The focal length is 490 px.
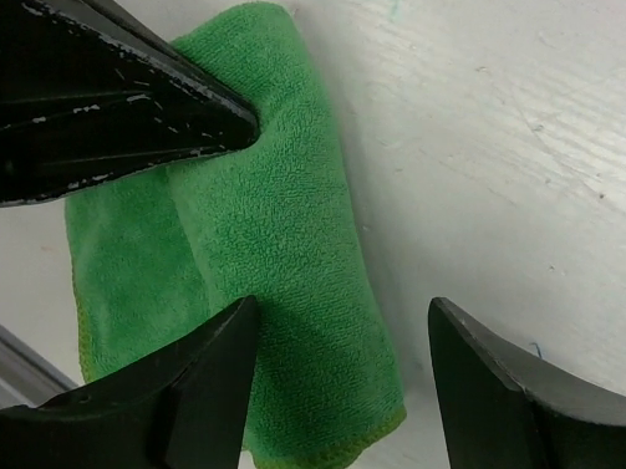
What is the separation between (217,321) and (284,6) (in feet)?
0.462

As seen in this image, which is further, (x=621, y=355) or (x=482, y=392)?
(x=621, y=355)

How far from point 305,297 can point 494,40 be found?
114mm

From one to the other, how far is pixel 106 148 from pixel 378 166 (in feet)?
0.318

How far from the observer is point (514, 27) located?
0.561 ft

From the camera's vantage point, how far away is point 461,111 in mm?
180

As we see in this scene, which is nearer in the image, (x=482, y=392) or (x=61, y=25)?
(x=482, y=392)

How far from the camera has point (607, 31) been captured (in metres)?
0.160

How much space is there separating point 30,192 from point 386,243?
4.82 inches

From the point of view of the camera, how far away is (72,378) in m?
0.262

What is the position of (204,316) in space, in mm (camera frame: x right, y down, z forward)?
(-41, 31, 189)

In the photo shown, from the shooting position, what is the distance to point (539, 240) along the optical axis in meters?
0.173

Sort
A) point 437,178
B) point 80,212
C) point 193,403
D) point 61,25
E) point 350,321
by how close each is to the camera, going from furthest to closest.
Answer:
point 80,212 → point 437,178 → point 350,321 → point 61,25 → point 193,403

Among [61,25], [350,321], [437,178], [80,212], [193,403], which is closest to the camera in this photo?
[193,403]

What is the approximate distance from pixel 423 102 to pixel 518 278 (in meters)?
0.075

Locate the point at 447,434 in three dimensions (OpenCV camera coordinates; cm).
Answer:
(3.4, 5.1, 11.9)

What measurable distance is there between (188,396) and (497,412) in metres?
0.053

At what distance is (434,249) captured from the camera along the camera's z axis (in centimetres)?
18.7

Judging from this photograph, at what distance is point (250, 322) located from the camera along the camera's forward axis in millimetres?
137

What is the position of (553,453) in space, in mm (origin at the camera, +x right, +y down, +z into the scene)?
(30, 27, 58)

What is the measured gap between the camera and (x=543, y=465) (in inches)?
2.38

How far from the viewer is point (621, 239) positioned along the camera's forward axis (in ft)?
0.534

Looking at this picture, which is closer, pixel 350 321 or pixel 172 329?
pixel 350 321
